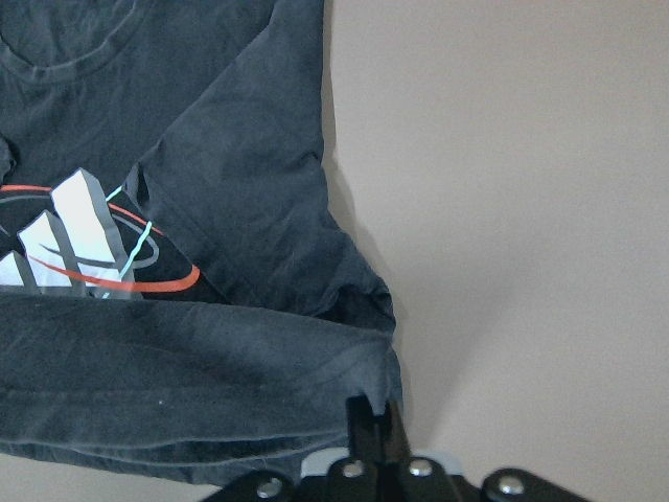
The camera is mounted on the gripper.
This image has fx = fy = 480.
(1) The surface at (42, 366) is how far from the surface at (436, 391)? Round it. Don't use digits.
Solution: twenty-three centimetres
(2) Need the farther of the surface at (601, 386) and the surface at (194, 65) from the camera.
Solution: the surface at (194, 65)
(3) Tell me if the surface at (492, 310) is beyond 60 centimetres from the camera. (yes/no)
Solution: no
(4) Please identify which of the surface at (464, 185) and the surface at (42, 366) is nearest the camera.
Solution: the surface at (42, 366)
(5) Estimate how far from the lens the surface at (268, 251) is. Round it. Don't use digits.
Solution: thirty-three centimetres
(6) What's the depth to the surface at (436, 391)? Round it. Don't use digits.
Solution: thirty-three centimetres
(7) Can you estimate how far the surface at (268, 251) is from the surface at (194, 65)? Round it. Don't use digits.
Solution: seventeen centimetres
